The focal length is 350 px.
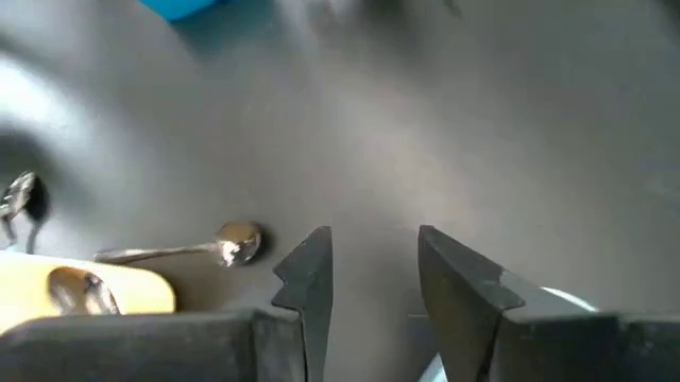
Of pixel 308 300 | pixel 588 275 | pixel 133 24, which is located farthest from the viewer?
pixel 133 24

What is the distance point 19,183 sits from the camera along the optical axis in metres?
0.34

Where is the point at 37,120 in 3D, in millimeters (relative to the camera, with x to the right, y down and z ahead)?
(-319, -75, 362)

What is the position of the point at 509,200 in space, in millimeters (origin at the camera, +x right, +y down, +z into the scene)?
(133, 7, 272)

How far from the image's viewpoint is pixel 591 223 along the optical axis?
10.21 inches

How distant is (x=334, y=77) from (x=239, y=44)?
0.344 ft

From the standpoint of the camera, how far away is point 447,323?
8.3 centimetres

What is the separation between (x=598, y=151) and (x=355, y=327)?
23.4 centimetres

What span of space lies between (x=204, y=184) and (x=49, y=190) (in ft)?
0.55

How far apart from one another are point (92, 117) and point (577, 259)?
1.503ft

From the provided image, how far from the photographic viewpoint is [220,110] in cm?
32.9

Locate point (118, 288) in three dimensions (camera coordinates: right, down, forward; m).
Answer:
(-0.172, 0.075, 0.267)

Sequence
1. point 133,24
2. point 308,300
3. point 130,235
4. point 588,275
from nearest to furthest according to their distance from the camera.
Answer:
point 308,300 → point 588,275 → point 130,235 → point 133,24

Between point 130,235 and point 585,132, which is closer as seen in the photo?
point 585,132

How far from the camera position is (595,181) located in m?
0.26

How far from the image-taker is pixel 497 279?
0.240 ft

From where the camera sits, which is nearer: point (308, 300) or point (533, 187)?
point (308, 300)

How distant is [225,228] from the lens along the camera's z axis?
28.8 centimetres

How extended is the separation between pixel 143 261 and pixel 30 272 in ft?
0.27

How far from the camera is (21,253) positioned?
336 millimetres

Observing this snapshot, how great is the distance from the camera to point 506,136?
11.06 inches

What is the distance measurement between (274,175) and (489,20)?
0.23 metres
